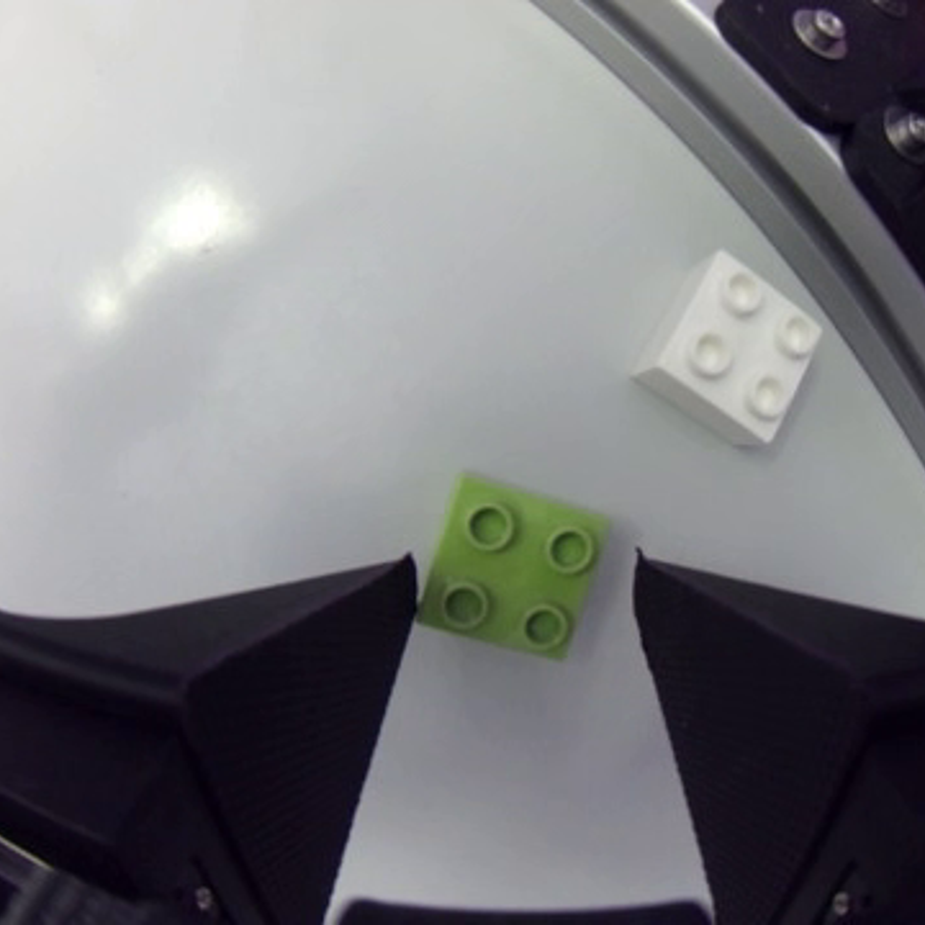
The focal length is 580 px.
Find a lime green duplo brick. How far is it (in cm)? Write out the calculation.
Location: (522, 543)
Endpoints: (439, 547), (586, 592)
Span in the image = sqrt((586 - 439)**2 + (592 - 547)**2) = 154 px
True span ~ 3.2 cm
Distance from the camera = focal length * true span / span in the image = 580 * 3.2 / 154 = 12.1 cm
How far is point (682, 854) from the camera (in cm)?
13.2
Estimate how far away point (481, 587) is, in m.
0.115
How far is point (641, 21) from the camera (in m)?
0.113
